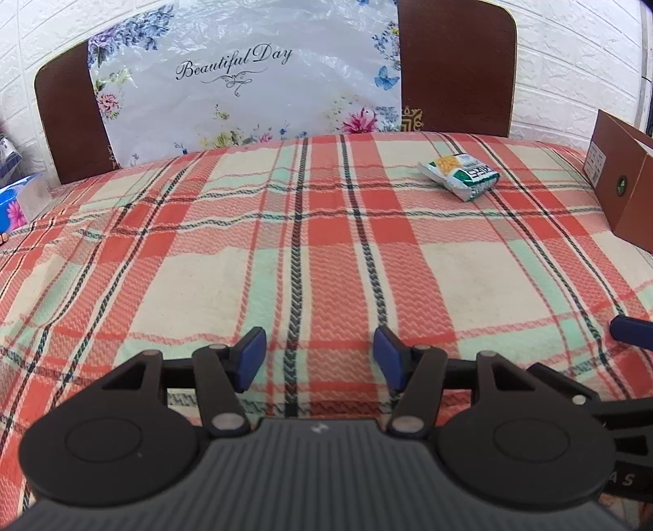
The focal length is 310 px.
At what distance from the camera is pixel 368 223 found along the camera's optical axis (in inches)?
8.91

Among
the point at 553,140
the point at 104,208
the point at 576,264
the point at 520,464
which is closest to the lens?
the point at 520,464

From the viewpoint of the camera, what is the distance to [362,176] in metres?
0.285

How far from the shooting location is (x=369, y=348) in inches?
5.75

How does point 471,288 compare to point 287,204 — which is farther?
point 287,204

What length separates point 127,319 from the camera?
0.166m

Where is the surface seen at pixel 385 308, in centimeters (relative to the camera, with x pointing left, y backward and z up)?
(-3.7, -16.4, -2.5)

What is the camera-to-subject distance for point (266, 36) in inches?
12.21

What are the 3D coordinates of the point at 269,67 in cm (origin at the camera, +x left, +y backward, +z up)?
(6.4, -33.8, 25.6)

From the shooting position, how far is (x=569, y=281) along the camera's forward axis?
16.7 centimetres

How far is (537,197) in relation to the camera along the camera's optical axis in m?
0.253

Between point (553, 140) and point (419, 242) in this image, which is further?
point (553, 140)

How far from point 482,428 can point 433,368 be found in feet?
0.100

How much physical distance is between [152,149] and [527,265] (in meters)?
0.492

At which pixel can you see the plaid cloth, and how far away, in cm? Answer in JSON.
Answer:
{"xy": [285, 253], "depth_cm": 20.3}

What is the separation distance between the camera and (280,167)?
302 millimetres

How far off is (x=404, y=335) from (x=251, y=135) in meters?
0.360

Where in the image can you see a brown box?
(624,192)

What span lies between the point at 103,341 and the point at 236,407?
0.146m
